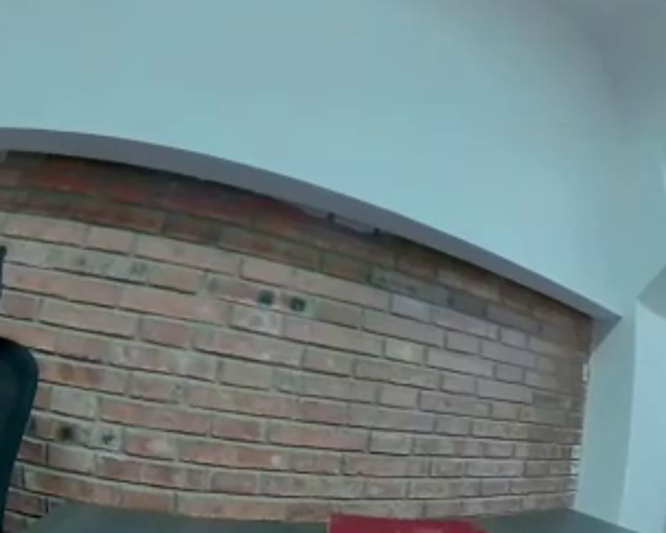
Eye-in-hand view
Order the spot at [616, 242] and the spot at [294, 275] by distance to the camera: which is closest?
the spot at [294, 275]

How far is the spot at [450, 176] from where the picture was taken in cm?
86.1 cm

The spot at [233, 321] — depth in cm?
76.9 cm

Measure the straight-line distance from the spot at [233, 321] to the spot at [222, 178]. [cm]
32.3 cm

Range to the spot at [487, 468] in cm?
77.4 cm

